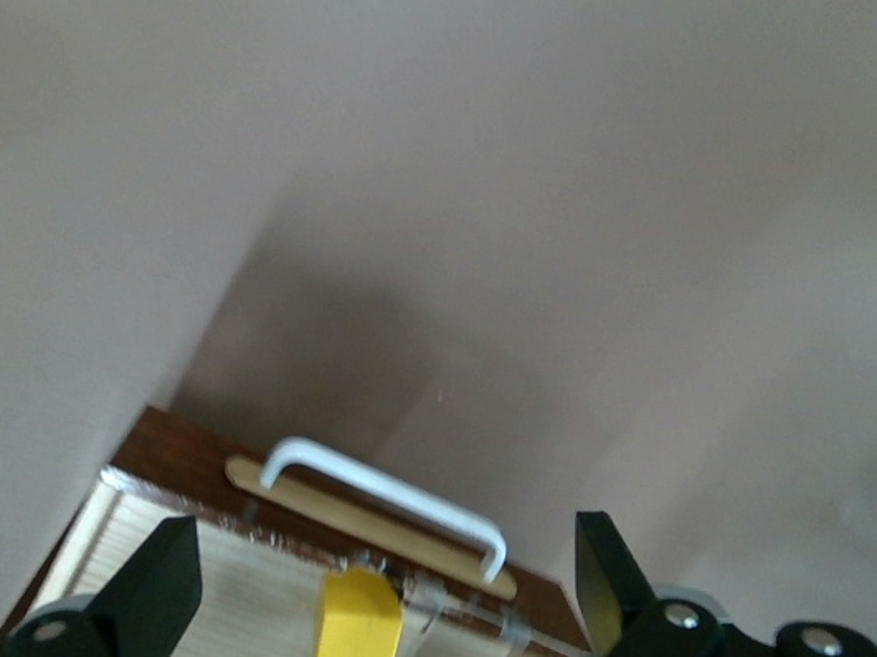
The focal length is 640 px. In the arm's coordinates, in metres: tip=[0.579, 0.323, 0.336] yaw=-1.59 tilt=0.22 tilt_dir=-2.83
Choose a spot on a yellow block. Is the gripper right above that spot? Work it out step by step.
Yellow block: pixel (359, 611)
Going straight down, the gripper lands at: (379, 231)
Error right in the image ≈ -0.020 m
Error up in the image ≈ -0.194 m
Image right, in the arm's axes = (cos(yaw), sin(yaw)) = (cos(-1.59), sin(-1.59)) = (-0.019, -1.000)
Image up, in the arm's axes = (-sin(yaw), cos(yaw)) = (1.000, -0.019)
Move = error right * image right + error up * image up = -0.020 * (-0.019, -1.000) + (-0.194) * (1.000, -0.019) = (-0.194, 0.024) m
Target = tip + move = (0.579, 0.323) + (-0.194, 0.024) = (0.385, 0.347) m
Length of the move = sqrt((-0.194)^2 + 0.024^2) = 0.195 m
Lined up (within 0.02 m)? 0.195 >= 0.02, so no
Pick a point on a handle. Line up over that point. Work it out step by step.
Handle: pixel (301, 451)
Going straight down, the gripper lands at: (379, 231)
Error right in the image ≈ -0.051 m
Error up in the image ≈ -0.099 m
Image right, in the arm's axes = (cos(yaw), sin(yaw)) = (cos(-1.59), sin(-1.59)) = (-0.019, -1.000)
Image up, in the arm's axes = (-sin(yaw), cos(yaw)) = (1.000, -0.019)
Move = error right * image right + error up * image up = -0.051 * (-0.019, -1.000) + (-0.099) * (1.000, -0.019) = (-0.098, 0.053) m
Target = tip + move = (0.579, 0.323) + (-0.098, 0.053) = (0.481, 0.376) m
Length of the move = sqrt((-0.098)^2 + 0.053^2) = 0.111 m
Lined up before moving (within 0.02 m)? 0.111 >= 0.02, so no
